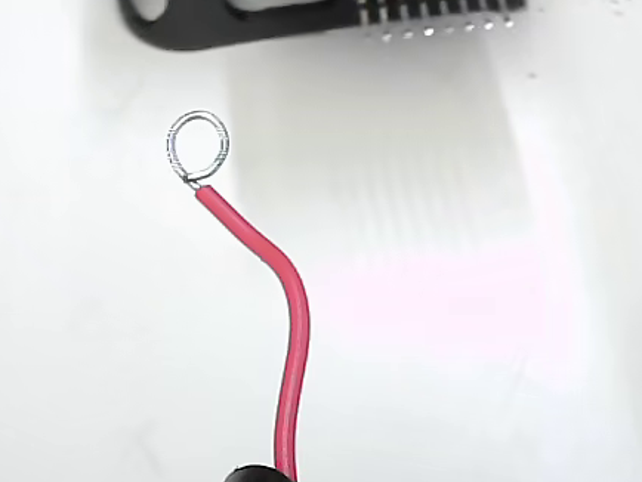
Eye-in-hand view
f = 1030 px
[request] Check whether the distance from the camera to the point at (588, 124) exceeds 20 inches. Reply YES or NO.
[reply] NO
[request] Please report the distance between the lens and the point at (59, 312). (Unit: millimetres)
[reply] 310 millimetres
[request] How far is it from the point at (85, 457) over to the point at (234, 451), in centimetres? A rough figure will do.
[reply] 5 centimetres
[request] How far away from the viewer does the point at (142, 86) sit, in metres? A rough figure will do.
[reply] 0.35 metres
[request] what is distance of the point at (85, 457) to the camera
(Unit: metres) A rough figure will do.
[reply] 0.29 metres
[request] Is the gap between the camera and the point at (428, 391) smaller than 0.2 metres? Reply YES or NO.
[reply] NO
